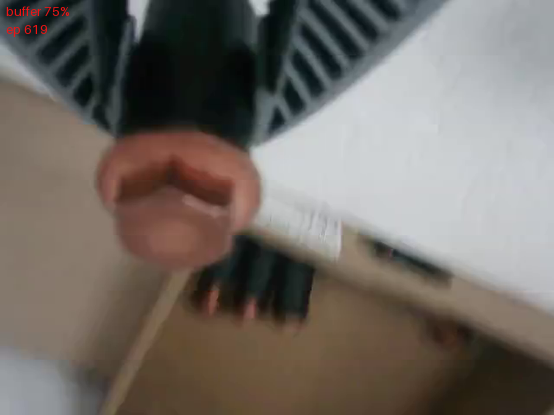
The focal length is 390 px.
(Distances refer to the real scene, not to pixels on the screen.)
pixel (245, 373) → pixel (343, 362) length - 74 millimeters
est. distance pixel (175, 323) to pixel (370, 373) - 150 millimeters
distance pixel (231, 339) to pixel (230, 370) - 22 millimeters
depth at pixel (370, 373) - 289 millimeters
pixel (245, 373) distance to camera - 293 millimeters
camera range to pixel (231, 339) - 296 millimeters
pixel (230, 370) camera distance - 294 millimeters
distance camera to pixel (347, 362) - 293 millimeters
